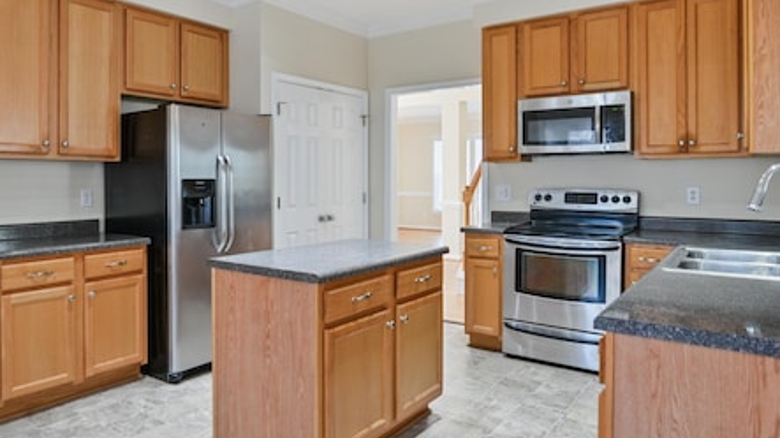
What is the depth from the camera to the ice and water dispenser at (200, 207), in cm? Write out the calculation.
Opposite edges: (198, 178), (198, 229)
Actual size parallel to the image plane ≈ 31.9 cm
Size in pixels = 229 - 178 = 51 px
Focal length ≈ 580 px
Depth = focal length * actual size / size in pixels = 580 * 31.9 / 51 = 362.8 cm
